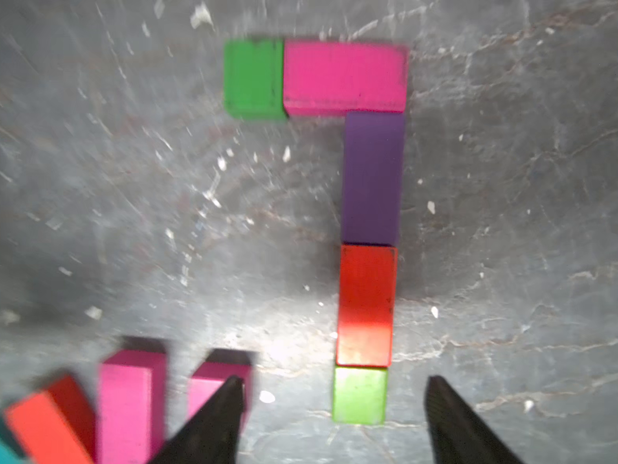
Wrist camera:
How wide should I open the fingers to get around the red block seen at (367, 262)?
Answer: 2.8 cm
What's the distance to the red block seen at (367, 262) from the camera position?
Answer: 13.7 cm
how wide the purple block seen at (375, 131) is?
Answer: 3.0 cm
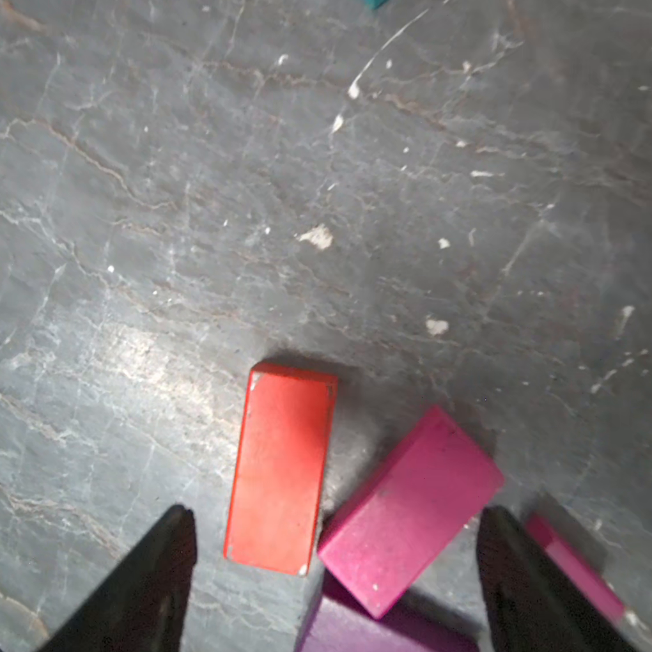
What's the distance to the magenta block seen at (439, 479) from the camera position?
Answer: 13.7 cm
